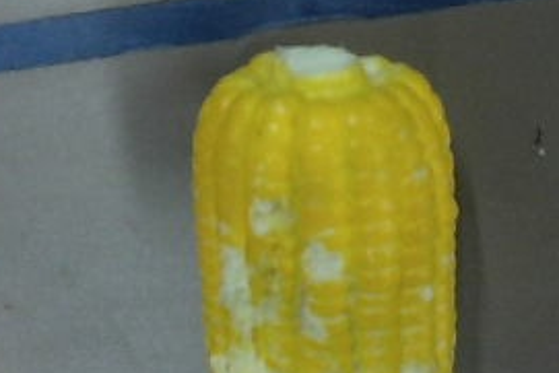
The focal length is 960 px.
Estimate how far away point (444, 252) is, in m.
0.18
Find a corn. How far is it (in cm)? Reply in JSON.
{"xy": [326, 211], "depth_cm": 16.3}
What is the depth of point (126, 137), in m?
0.20
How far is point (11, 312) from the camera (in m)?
0.21
